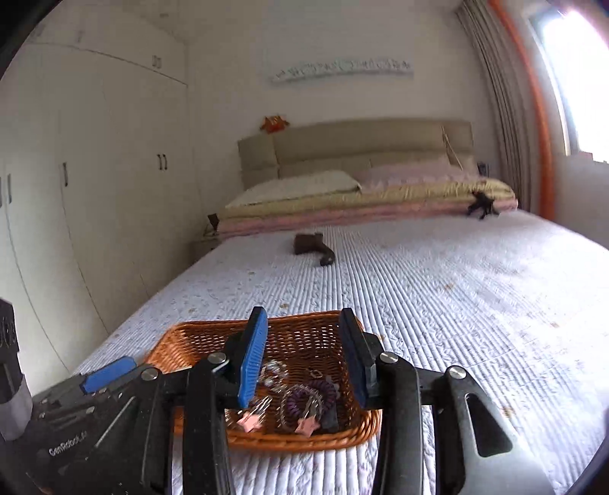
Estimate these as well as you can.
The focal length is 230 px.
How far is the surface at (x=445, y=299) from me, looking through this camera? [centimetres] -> Maybe 38.8 cm.
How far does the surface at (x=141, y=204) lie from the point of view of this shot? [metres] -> It's about 1.240 m away.
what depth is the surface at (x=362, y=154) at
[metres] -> About 1.534 m from the camera.
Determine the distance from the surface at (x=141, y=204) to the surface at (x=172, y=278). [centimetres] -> Around 57.9 cm, point to point.
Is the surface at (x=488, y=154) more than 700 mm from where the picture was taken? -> Yes
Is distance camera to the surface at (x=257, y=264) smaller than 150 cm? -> Yes
